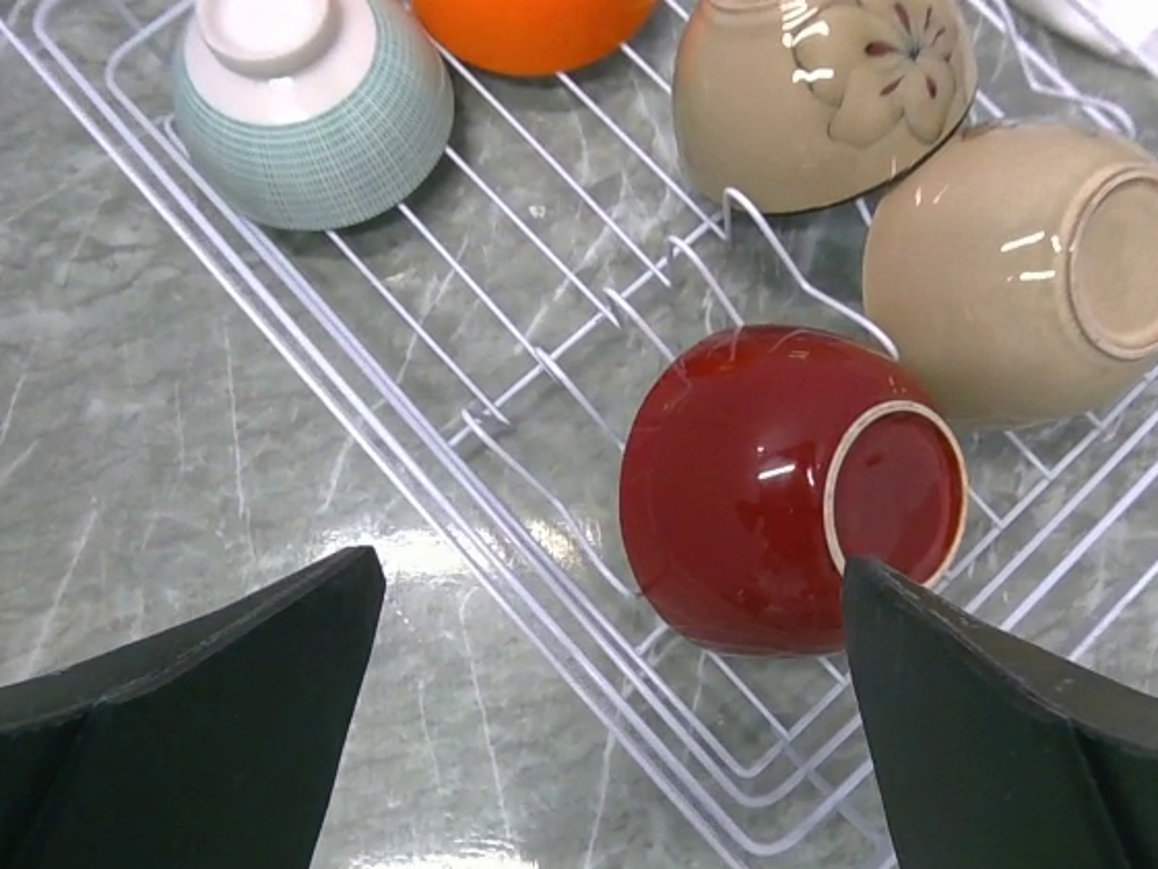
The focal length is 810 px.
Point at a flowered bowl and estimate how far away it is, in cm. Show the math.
Pixel: (820, 83)
Edges: (673, 93), (973, 93)
Size in pixels = 973 − 673 = 300 px
Physical size ≈ 10.2 cm
Distance from the camera = focal length × physical size / size in pixels = 810 × 10.2 / 300 = 27.5 cm
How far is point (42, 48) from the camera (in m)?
0.367
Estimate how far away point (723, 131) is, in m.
0.276
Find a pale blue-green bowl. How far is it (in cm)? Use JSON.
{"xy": [335, 170], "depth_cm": 30.7}
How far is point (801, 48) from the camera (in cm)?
25.3
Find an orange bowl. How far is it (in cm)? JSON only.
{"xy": [512, 25], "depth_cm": 32.5}
